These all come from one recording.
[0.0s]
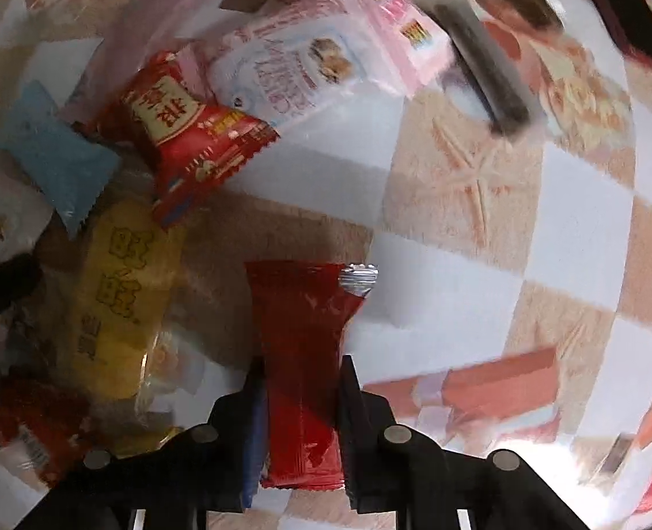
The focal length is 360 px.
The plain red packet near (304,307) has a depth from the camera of 4 inches.
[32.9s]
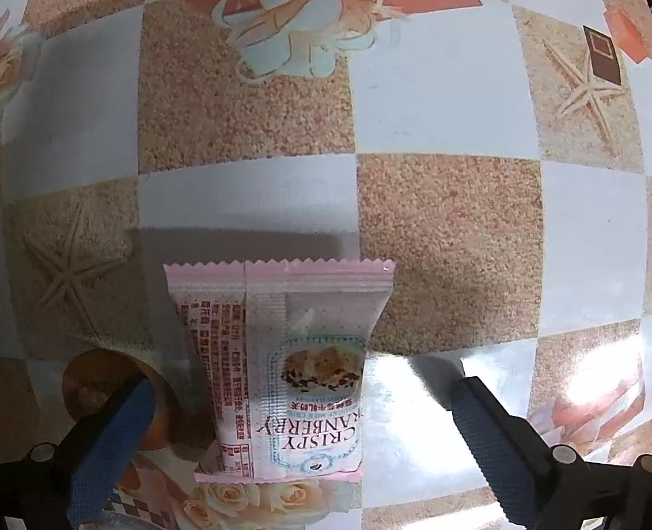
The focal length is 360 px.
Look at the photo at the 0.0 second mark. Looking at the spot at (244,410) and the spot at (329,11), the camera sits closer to the spot at (244,410).
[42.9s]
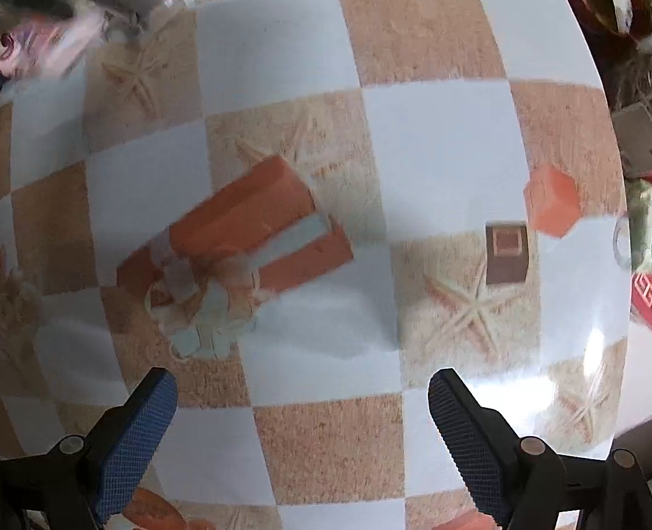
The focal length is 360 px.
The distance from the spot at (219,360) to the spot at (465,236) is 6 inches.
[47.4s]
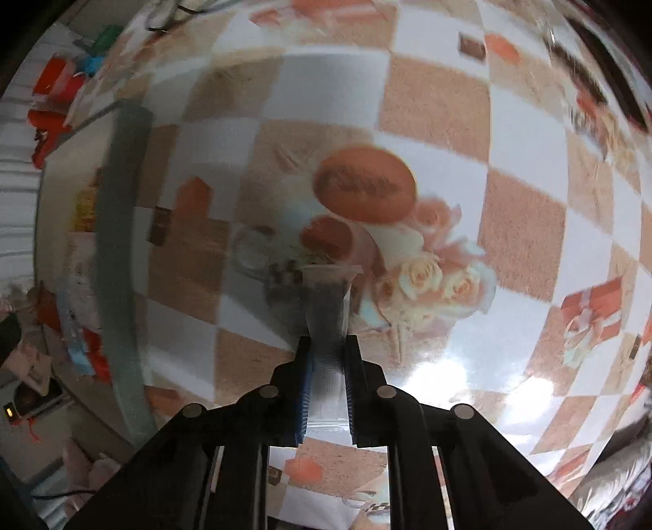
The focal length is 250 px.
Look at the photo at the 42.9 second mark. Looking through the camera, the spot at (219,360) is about 8 inches away.
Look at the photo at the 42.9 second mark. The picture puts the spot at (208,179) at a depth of 7 inches.
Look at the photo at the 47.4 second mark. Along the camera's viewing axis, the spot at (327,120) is 5 inches out.
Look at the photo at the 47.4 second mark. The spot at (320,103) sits 5 inches from the camera.
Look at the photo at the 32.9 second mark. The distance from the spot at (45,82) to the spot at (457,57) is 7 inches.
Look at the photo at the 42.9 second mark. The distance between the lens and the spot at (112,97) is 7 inches.
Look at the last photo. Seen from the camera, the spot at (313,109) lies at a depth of 5 inches.
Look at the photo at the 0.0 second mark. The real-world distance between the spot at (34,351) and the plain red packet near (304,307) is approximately 5 inches.
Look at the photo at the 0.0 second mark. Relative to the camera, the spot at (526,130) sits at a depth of 5 inches.
